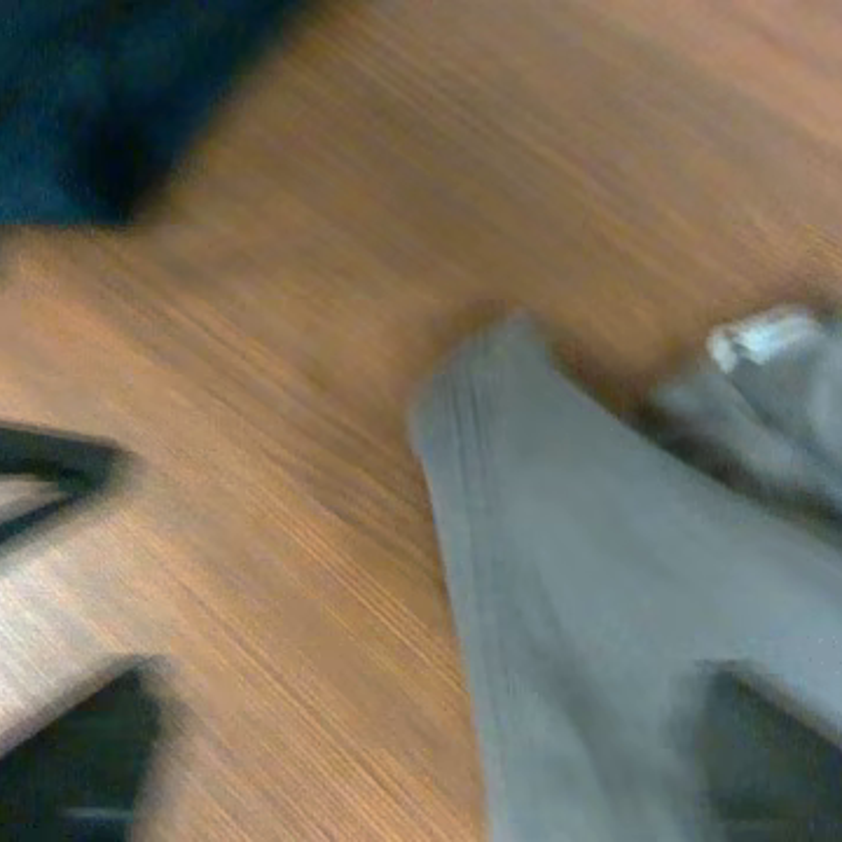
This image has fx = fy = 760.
1. Measure the gap from the fingertips to the navy garment seen at (24, 106). Measure in inches.
14.3
